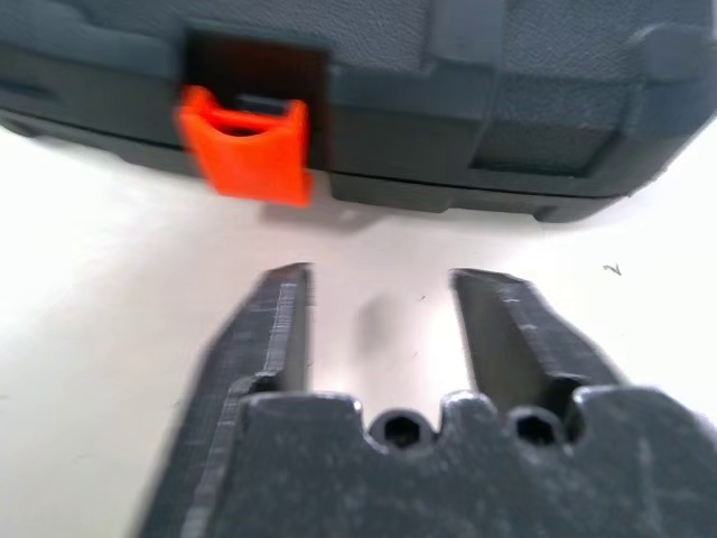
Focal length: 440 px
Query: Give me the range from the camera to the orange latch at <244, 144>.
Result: That's 103 millimetres.
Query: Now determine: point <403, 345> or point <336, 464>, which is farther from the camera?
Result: Farther: point <403, 345>
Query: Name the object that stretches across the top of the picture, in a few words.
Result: A dark plastic hard case.
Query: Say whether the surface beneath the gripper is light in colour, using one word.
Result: Yes
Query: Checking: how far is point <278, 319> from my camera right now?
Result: About 74 millimetres.
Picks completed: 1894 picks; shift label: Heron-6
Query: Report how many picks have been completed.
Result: 1894 picks have been completed.
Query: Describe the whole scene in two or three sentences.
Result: A dark gripper with two open jaws reaches in from the bottom of the picture over a pale, shiny surface. Beyond it sits a dark plastic case with a bright orange latch on its front. A few small dark marks or specks are scattered on the surface.
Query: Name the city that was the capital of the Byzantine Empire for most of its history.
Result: Constantinople was the capital of the Byzantine Empire for most of its history.
